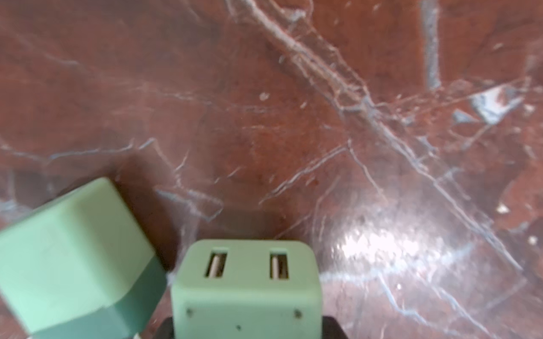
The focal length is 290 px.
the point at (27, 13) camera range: 8 cm
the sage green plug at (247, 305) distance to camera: 7 cm
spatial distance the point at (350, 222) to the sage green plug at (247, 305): 5 cm
